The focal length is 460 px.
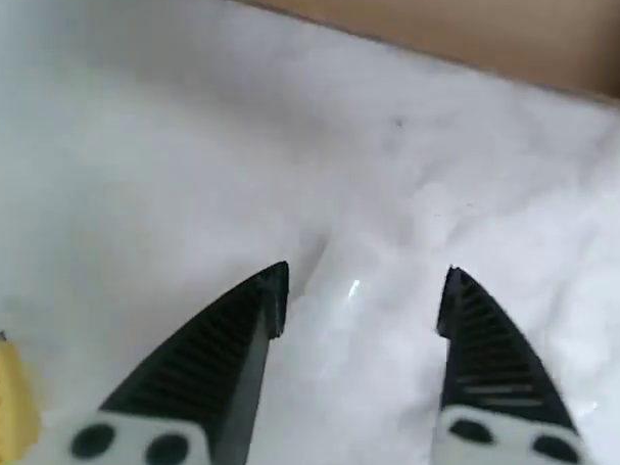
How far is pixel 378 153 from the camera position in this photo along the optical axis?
133mm

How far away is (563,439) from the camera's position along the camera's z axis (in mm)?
75

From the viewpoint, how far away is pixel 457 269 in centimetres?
12.6

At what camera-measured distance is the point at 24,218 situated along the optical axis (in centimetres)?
15.7

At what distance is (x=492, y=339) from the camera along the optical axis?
0.328 ft

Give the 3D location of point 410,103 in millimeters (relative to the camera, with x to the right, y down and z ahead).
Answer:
(28, -36, 127)

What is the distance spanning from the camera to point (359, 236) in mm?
141

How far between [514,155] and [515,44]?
3.0 centimetres

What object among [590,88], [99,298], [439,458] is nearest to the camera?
[439,458]

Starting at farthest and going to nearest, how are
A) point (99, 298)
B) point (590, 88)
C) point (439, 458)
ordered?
1. point (99, 298)
2. point (590, 88)
3. point (439, 458)

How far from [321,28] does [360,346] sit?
9.8 cm

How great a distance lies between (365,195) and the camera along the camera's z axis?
137 mm

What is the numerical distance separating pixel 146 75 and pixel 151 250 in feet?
0.18

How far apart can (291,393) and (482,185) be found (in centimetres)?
9.4

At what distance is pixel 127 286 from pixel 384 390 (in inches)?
3.70

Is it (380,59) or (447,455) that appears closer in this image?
(447,455)

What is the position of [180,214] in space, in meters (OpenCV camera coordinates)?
(-0.041, -0.006, 0.148)

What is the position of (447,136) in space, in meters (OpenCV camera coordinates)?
(0.039, -0.027, 0.128)

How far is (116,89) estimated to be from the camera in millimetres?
139

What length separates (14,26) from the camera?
0.14 metres

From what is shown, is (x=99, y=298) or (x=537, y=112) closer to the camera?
(x=537, y=112)

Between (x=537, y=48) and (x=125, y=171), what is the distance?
0.12 metres

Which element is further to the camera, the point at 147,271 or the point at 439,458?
the point at 147,271
